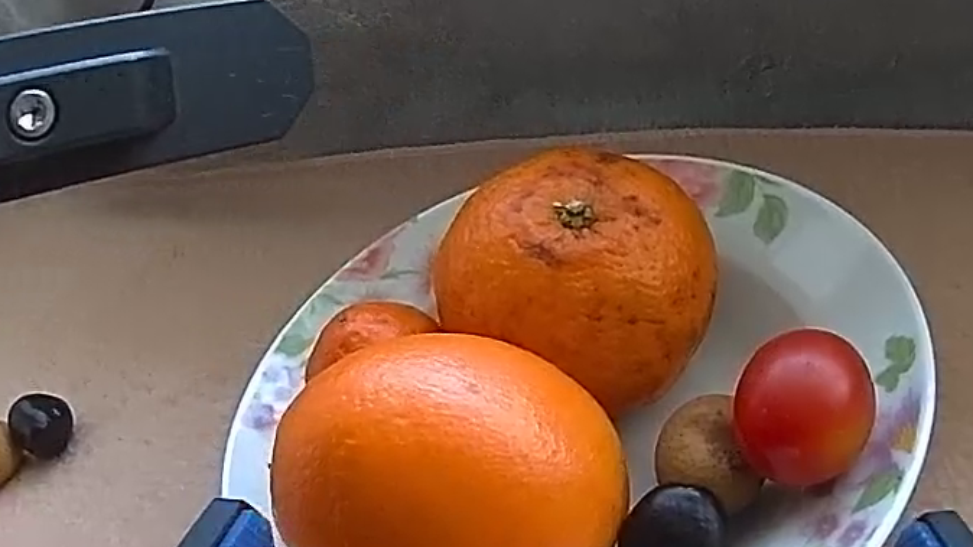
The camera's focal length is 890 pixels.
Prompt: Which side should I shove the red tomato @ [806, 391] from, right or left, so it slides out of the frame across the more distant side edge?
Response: right

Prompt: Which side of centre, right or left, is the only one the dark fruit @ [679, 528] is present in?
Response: right

